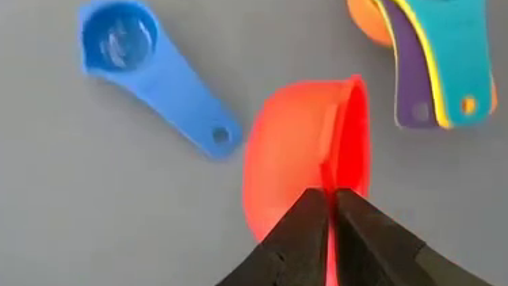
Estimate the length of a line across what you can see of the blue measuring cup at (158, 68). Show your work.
True size ≈ 12.4 cm
Endpoints: (81, 16), (237, 121)
Apparent size = √((237 − 81)² + (121 − 16)²) = 188 px
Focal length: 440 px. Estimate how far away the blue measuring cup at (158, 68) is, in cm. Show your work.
Distance = focal length × true size ÷ apparent size = 440 × 12.4 ÷ 188 = 29.0 cm
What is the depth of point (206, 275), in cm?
30.8
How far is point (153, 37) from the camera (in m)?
0.299
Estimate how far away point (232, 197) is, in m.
0.314
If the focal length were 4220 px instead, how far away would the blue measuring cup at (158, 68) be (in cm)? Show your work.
Distance = focal length × true size ÷ apparent size = 4220 × 12.4 ÷ 188 = 278.3 cm
